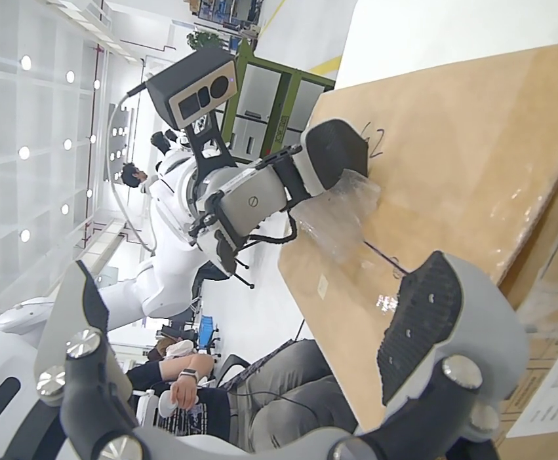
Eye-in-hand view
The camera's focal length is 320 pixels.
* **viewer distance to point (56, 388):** 3 in.
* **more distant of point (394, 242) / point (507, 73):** Point (394, 242).
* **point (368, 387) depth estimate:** 8 in.
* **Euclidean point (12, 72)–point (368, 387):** 246 in.
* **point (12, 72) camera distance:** 169 in.
